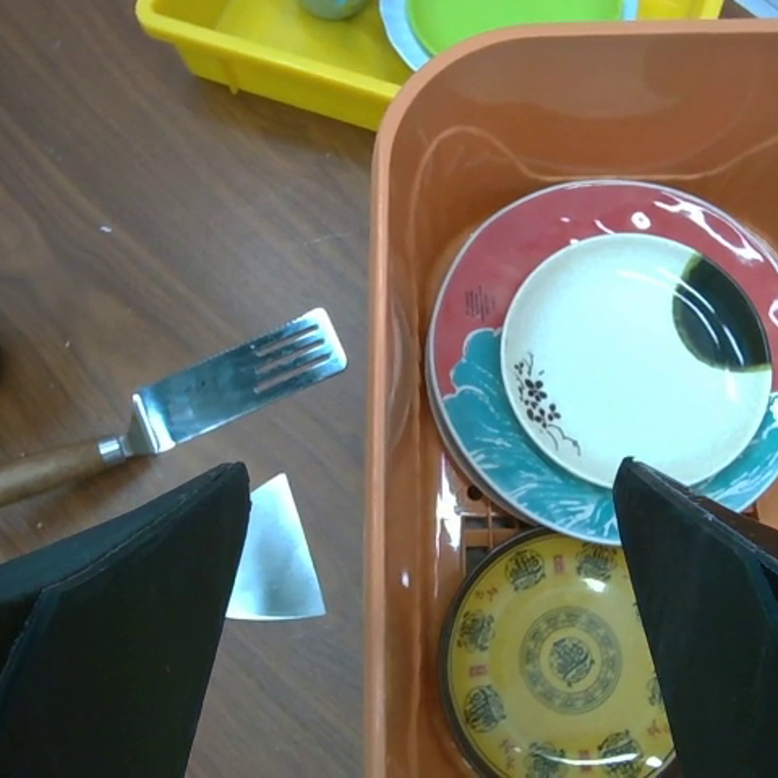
If the robot turns its camera a little to the right, does the cream plate at [637, 347] move toward the middle of the view?
Answer:
yes
If the yellow patterned plate at [550, 692] must leave the photo by the nearest side, which way does it travel, right or left?
Answer:
right
